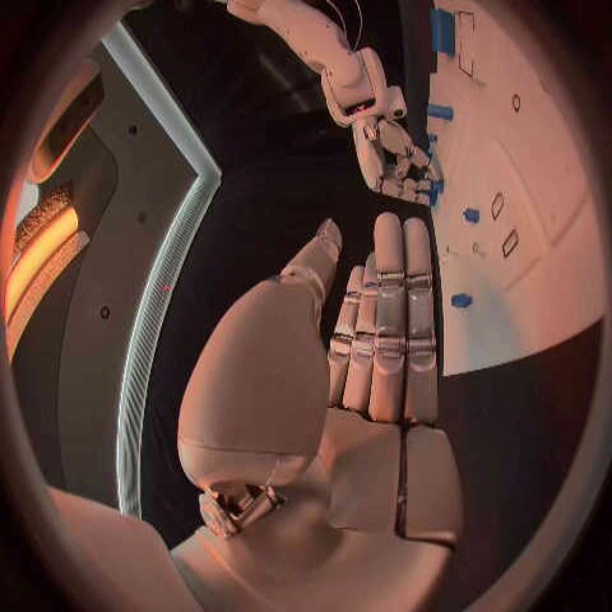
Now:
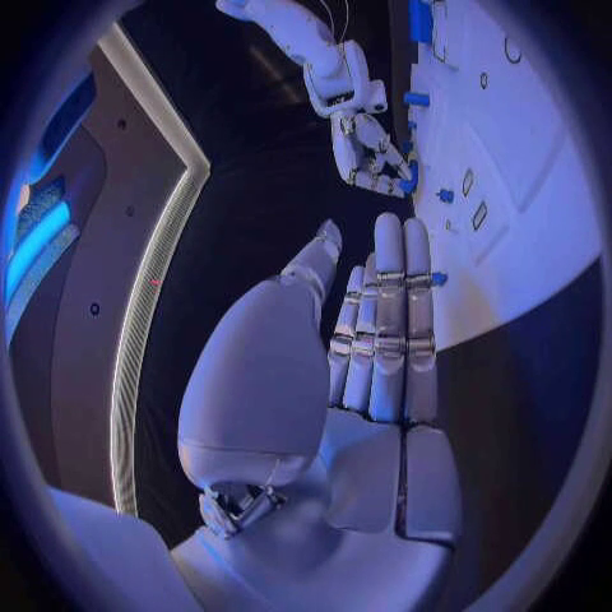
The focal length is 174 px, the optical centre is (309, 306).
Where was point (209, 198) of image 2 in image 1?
[221, 206]
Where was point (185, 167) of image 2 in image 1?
[196, 175]
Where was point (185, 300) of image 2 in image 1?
[196, 308]
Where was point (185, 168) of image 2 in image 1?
[196, 176]
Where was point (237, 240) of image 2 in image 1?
[249, 249]
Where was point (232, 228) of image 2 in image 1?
[244, 238]
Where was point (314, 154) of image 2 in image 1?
[326, 164]
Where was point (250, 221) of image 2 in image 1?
[262, 230]
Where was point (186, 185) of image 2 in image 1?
[198, 193]
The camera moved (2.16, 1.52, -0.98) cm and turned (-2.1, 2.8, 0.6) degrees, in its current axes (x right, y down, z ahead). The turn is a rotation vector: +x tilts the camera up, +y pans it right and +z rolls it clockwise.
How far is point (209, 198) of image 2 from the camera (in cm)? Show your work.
Same point in image 1: (221, 206)
Lens distortion: too large to triangulate
Depth by eye ≈ 113.3 cm
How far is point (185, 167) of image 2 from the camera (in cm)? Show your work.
Same point in image 1: (196, 175)
Lens distortion: too large to triangulate
Depth by eye ≈ 116.8 cm
